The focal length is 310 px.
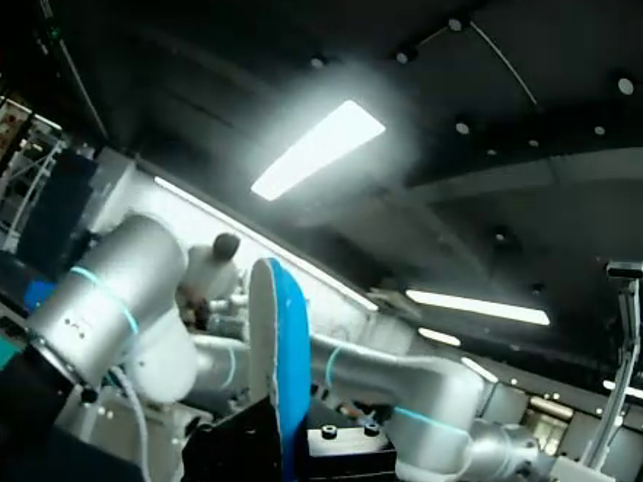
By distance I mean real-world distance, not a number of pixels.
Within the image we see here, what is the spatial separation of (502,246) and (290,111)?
2693 millimetres

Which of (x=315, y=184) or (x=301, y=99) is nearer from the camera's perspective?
(x=301, y=99)

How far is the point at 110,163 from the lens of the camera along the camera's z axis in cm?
406.0

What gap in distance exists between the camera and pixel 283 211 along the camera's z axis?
185.65 inches

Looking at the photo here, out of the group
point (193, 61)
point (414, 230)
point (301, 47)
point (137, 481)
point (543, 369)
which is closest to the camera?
point (137, 481)

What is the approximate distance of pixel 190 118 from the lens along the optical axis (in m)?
3.665

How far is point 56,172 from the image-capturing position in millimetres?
1336

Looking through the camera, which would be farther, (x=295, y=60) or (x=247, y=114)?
(x=247, y=114)

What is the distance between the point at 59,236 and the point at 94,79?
344.0 cm

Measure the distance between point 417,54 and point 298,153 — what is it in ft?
4.040

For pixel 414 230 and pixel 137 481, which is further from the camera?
pixel 414 230

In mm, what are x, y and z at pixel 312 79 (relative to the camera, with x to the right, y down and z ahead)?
(-42, -1469, 2516)

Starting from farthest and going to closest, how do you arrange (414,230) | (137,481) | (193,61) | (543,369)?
(543,369)
(414,230)
(193,61)
(137,481)

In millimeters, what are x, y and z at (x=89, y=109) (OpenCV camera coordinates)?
(-3396, -2209, 3426)

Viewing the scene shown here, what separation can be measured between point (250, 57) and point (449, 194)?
2.220 metres

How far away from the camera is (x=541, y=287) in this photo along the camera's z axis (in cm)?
317.6

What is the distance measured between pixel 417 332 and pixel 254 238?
371.9 centimetres

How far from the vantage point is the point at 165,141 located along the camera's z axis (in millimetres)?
4392

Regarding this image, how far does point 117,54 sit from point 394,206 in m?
3.980

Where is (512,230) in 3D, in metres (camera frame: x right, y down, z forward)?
(2.004, -0.183, 2.799)

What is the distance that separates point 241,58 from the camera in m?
2.559

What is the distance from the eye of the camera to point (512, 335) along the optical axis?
4352 mm

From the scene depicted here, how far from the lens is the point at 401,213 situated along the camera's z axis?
351.0cm
